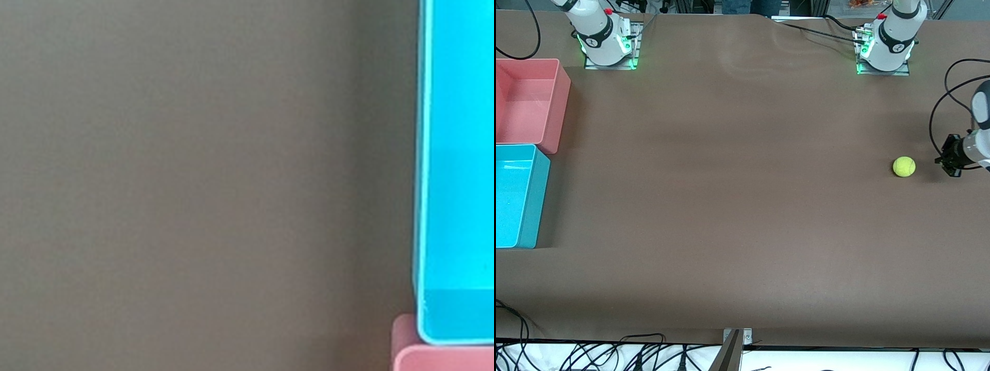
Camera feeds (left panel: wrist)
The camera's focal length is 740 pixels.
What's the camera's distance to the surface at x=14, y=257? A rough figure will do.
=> 0.62 meters
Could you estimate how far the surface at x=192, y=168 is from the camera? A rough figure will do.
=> 0.60 meters
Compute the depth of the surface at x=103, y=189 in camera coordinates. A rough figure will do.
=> 0.61 meters
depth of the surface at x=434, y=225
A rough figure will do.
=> 0.59 meters
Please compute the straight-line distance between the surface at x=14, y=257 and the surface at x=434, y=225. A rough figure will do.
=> 0.35 meters
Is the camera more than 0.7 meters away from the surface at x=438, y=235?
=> no
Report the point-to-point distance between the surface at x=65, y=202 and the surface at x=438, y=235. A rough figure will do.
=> 0.30 meters
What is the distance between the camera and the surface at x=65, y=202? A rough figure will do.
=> 0.61 meters
